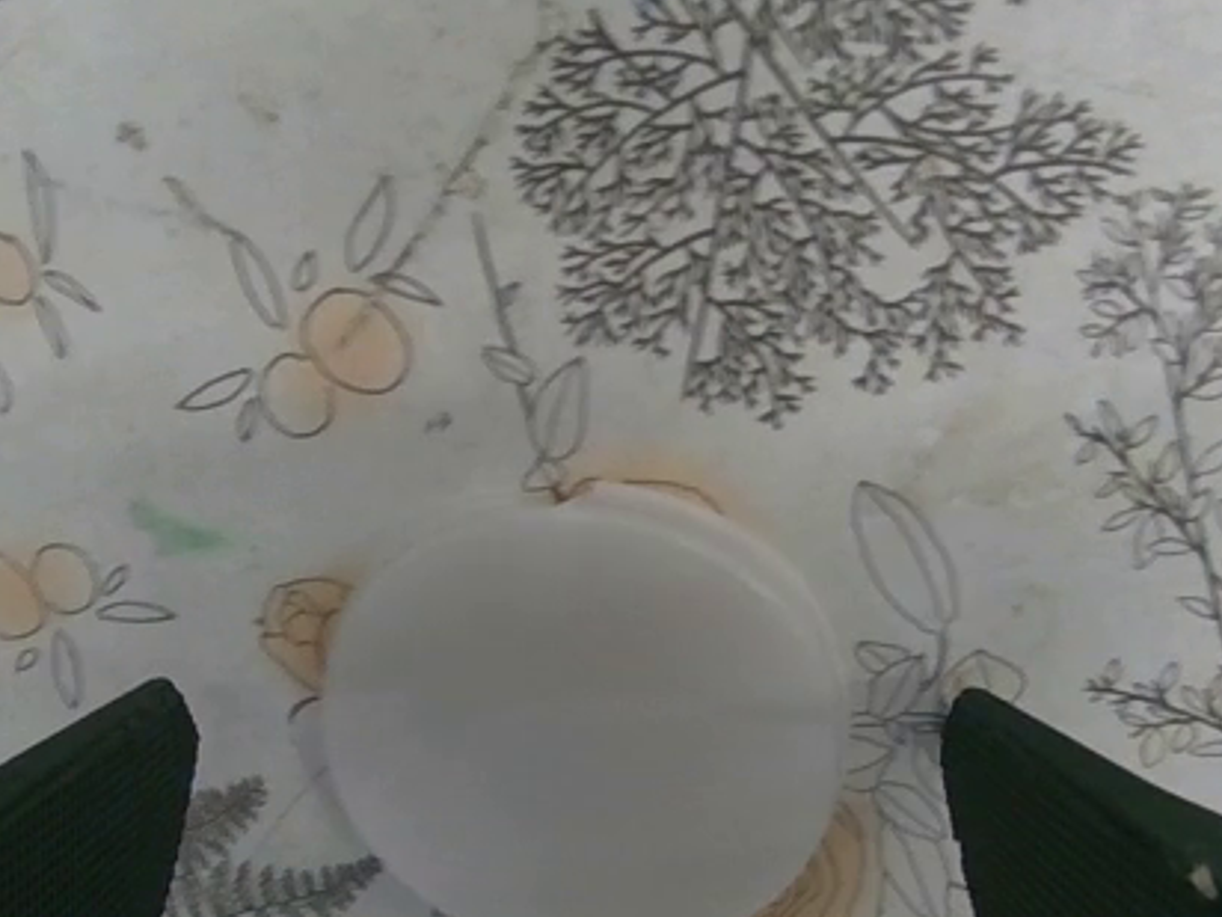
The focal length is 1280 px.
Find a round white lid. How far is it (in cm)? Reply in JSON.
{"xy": [588, 681], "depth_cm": 15.6}
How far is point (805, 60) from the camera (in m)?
0.12
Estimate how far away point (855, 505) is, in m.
0.14
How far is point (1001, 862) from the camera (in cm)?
12.9
